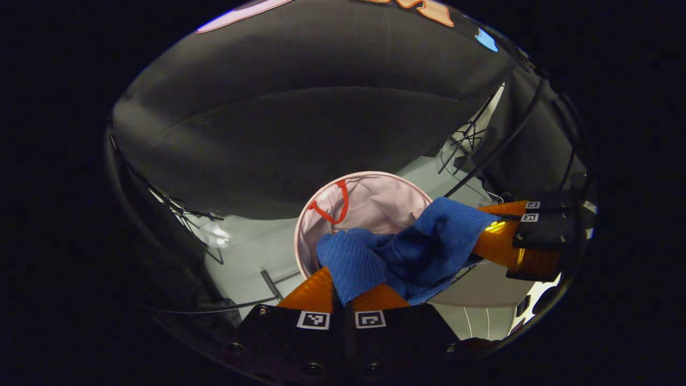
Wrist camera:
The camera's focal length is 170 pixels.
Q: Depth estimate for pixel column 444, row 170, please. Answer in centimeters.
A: About 101.0 cm.
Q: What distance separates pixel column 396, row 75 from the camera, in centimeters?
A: About 31.5 cm.
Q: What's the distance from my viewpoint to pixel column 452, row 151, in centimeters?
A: About 106.3 cm.
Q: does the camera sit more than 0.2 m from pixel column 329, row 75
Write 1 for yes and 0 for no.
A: 1
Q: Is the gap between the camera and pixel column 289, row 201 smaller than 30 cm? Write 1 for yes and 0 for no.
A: 0
